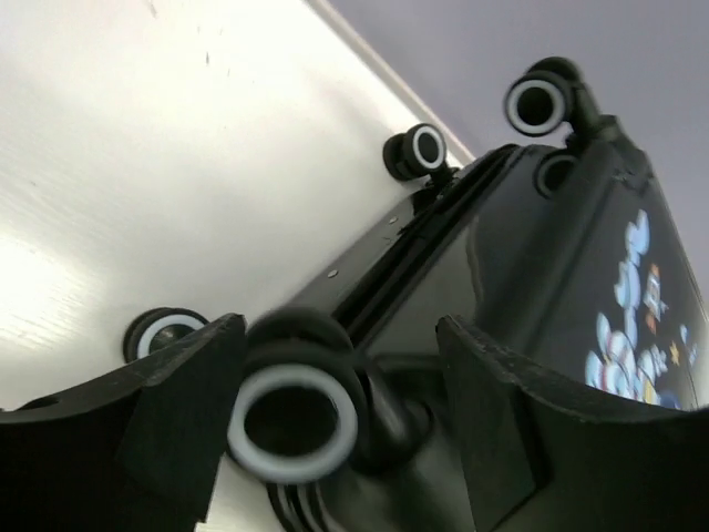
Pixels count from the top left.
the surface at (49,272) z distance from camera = 27.6 centimeters
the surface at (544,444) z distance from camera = 7.1 centimeters
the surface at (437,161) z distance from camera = 45.1 centimeters
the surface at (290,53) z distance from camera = 42.3 centimeters
